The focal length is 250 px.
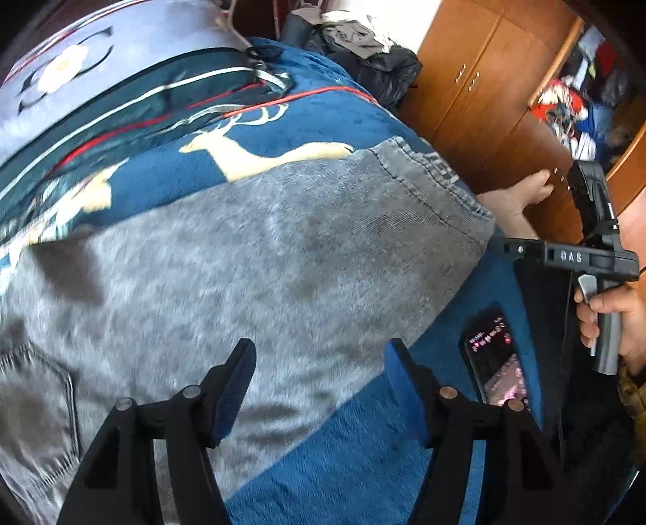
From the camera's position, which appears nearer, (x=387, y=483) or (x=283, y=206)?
(x=387, y=483)

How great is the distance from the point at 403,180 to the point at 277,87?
0.754 feet

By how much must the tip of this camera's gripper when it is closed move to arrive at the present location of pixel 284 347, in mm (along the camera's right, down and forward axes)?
(-21, 10, 21)

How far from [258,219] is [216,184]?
0.07m

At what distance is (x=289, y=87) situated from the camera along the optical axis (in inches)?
11.38

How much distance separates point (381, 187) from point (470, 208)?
108 millimetres

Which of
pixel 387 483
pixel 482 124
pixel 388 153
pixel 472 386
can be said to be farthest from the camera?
pixel 482 124

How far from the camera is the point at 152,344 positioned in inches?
5.21

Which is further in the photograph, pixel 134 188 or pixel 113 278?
pixel 134 188

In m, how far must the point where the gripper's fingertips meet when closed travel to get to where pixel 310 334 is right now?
0.03

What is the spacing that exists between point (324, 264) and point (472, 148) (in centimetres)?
134.8

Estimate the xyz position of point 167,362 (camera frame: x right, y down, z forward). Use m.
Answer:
(-0.097, 0.055, 0.131)

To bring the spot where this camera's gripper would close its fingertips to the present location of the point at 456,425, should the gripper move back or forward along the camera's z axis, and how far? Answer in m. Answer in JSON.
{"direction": "back", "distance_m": 0.075}

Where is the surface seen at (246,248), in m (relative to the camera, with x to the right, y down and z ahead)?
(-0.051, -0.020, 0.167)

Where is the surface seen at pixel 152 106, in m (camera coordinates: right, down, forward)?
(-0.201, -0.207, 0.194)

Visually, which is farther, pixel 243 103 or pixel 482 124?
pixel 482 124

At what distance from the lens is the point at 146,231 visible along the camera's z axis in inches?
6.00

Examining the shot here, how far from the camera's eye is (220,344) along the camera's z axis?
14.5cm

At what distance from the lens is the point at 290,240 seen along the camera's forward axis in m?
0.18

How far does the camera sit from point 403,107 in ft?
3.76

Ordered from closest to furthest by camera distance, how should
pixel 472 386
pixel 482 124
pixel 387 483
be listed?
pixel 387 483 → pixel 472 386 → pixel 482 124

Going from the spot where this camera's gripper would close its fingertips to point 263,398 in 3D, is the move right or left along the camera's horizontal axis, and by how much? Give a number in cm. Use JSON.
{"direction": "left", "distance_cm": 3.3}

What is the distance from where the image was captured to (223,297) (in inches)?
6.15

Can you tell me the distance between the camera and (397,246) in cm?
19.4

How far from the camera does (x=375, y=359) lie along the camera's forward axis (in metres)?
0.16

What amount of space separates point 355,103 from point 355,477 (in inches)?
16.98

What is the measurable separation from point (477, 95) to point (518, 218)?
3.382 ft
